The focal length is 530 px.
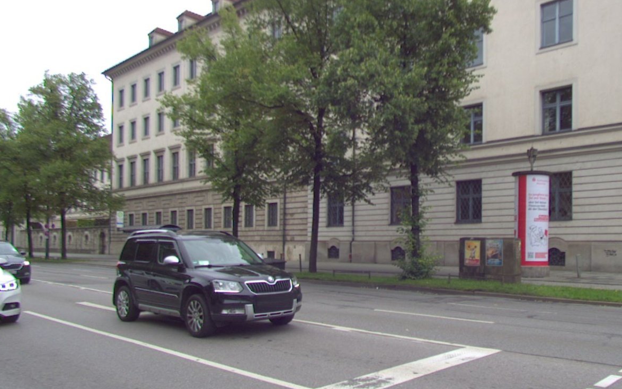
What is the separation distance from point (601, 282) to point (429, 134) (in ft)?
27.1

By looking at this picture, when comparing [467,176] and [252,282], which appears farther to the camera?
[467,176]

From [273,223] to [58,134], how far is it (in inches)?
718

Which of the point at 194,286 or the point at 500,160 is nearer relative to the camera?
the point at 194,286

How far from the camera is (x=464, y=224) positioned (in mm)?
28056

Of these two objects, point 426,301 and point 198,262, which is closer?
point 198,262

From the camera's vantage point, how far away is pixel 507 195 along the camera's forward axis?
2606cm

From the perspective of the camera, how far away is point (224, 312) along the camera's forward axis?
8.26m

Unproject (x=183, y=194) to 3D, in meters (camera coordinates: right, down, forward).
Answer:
(-11.49, 0.06, 50.14)

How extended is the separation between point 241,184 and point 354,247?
9.02 m

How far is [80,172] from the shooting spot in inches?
1774

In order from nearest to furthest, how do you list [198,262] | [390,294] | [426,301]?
[198,262] → [426,301] → [390,294]

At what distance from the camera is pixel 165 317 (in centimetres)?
891

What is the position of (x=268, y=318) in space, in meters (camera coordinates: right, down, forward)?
(-0.73, 2.12, 9.27)

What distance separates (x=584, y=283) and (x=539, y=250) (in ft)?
8.18

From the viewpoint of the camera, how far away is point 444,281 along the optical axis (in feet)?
62.8

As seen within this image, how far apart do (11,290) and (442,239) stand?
73.9 ft

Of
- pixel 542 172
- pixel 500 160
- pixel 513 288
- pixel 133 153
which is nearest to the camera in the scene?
pixel 513 288

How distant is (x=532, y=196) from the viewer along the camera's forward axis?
20.3m

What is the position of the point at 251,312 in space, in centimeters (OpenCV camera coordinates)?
(-94, 185, 855)

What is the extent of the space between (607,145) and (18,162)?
4180 cm

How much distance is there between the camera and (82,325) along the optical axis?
9.89m

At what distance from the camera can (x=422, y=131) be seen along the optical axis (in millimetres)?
17829
